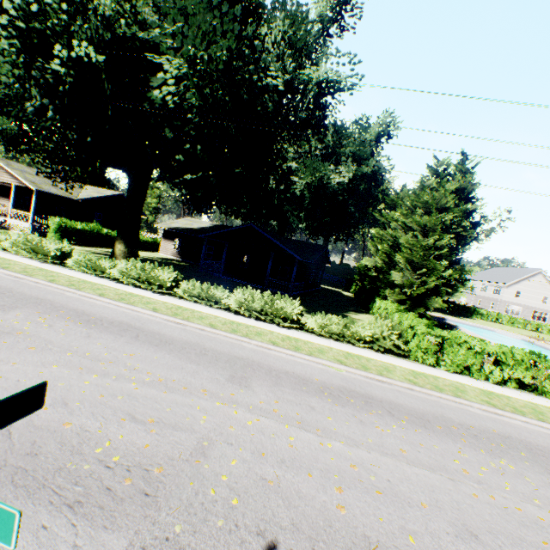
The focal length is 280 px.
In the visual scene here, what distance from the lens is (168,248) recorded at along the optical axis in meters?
36.1

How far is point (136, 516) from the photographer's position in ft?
11.5

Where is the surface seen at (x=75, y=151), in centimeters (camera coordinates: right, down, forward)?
(-1362, -841, 1875)

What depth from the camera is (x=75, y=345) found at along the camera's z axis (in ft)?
24.3

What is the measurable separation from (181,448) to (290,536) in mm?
2175

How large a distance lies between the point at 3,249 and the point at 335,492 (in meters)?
22.6

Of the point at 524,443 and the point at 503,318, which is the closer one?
the point at 524,443

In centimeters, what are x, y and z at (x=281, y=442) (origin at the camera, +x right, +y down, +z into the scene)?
(13, 332, 546)

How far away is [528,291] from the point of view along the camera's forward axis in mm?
56750

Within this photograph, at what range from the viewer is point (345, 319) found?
13.8 m

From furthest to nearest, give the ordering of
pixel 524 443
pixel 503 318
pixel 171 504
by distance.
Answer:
pixel 503 318, pixel 524 443, pixel 171 504

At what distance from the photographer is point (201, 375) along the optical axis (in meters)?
7.34

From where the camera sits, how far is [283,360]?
9.73m

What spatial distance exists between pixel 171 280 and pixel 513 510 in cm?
1468

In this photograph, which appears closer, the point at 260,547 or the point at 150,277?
the point at 260,547

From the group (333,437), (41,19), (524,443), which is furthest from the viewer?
(41,19)

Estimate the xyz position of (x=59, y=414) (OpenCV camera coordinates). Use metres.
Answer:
(-3.80, 2.47, 4.86)

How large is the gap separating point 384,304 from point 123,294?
17281 mm

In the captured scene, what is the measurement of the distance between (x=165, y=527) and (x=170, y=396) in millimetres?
2885

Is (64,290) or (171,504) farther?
(64,290)

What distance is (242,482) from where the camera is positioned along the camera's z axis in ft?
14.2

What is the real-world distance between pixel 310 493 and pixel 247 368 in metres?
4.34

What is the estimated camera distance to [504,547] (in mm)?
4207
